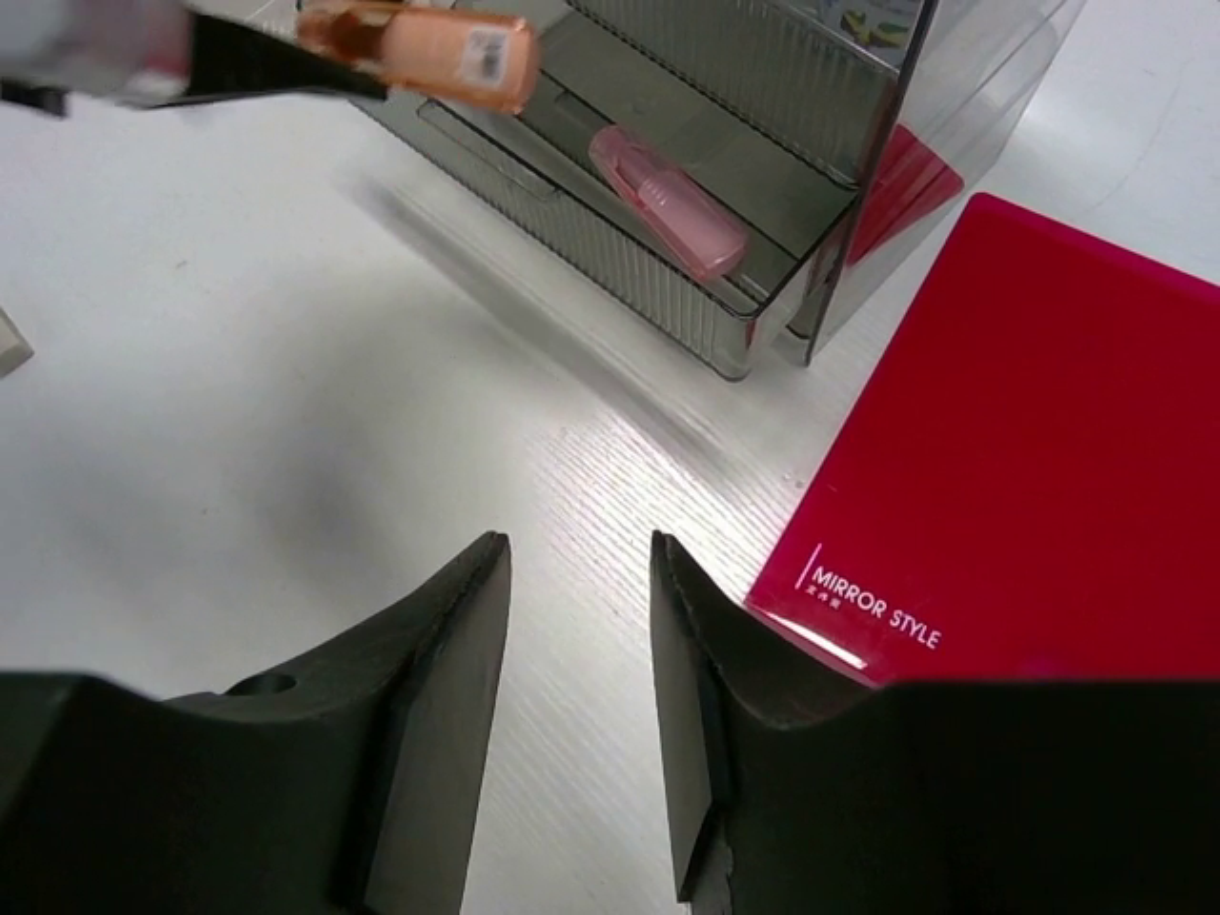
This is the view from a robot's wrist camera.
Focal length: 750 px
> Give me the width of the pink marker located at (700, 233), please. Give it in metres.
0.026 m.
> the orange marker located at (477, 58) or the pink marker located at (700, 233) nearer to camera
The orange marker.
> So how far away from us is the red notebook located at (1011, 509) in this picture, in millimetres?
308 mm.
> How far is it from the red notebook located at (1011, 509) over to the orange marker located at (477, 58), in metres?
0.264 m.
